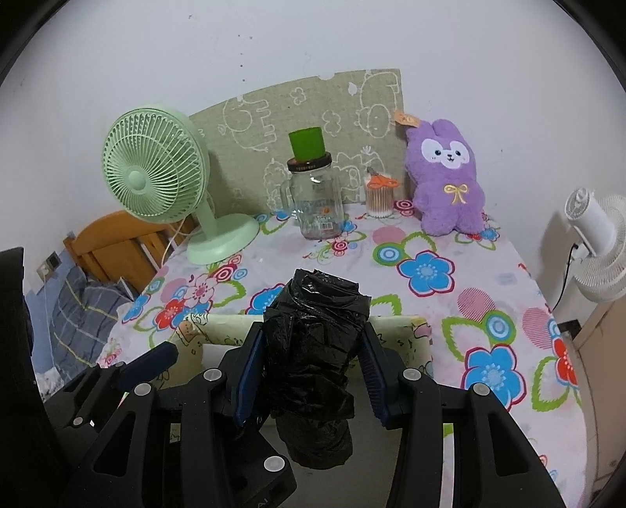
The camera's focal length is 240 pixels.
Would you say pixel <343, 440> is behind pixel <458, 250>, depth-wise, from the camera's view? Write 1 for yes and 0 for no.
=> 0
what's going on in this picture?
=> a black gripper is holding a crumpled black plastic bag over a pale bin, in front of a flowery table with a fan, a glass jar and a plush toy on it.
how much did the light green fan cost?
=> i can't tell the fan's price from a photo.
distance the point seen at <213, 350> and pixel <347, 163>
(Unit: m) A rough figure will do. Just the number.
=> 0.43
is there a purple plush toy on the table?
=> yes, there is
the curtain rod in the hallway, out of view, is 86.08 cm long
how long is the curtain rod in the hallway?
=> 86.08 cm
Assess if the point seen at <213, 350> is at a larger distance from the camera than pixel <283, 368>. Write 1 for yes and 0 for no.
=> 1
